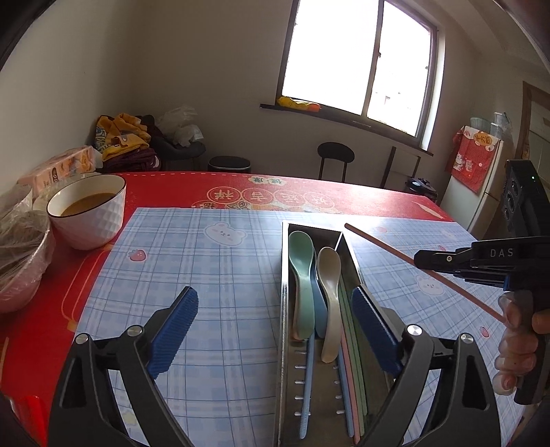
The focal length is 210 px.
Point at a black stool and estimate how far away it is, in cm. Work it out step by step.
Location: (224, 163)
Opposite edges: (208, 163), (250, 165)
Size in pixels = sqrt((250 - 208)^2 + (165 - 163)^2) = 42 px
Physical size: about 22.1 cm
Distance from the camera = focal length * physical size / size in pixels = 210 * 22.1 / 42 = 110.5 cm
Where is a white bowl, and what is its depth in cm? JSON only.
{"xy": [94, 222], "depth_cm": 20.5}
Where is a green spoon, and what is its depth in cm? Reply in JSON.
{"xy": [300, 246], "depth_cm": 27.4}
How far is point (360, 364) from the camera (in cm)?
16.2
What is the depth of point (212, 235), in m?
0.31
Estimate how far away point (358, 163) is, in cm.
138.3
